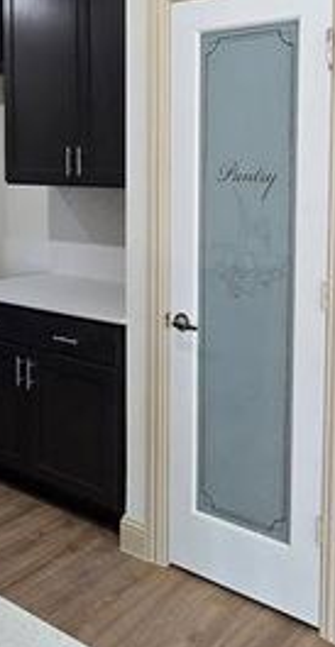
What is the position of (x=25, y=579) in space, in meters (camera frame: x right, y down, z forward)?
(-0.50, 0.90, 2.72)

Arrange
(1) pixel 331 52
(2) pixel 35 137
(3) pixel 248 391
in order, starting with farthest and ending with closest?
(2) pixel 35 137
(3) pixel 248 391
(1) pixel 331 52

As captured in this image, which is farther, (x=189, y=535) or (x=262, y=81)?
(x=189, y=535)

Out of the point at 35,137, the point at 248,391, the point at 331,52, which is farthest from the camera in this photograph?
the point at 35,137

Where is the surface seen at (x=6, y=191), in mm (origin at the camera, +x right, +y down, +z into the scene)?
(-918, -756, 4311)

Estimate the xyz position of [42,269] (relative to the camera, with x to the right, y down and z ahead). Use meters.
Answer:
(-0.68, -0.30, 4.15)

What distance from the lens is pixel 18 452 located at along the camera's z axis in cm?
336

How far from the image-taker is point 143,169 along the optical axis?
2669mm

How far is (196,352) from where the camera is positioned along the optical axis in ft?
8.58

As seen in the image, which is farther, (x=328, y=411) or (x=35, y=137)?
(x=35, y=137)

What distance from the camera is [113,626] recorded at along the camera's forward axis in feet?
8.03

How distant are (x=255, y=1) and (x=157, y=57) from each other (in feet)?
1.35

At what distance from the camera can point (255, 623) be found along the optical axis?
246 cm

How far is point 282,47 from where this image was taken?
224 centimetres

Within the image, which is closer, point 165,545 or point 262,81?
point 262,81

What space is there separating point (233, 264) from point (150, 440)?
745mm

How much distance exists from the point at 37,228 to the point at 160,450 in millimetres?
1835

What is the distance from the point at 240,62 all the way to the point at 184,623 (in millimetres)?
1797

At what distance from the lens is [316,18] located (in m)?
2.14

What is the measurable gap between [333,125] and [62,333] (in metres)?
1.43

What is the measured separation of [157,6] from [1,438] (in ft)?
6.44

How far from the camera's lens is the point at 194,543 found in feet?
8.91

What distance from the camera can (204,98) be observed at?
244cm
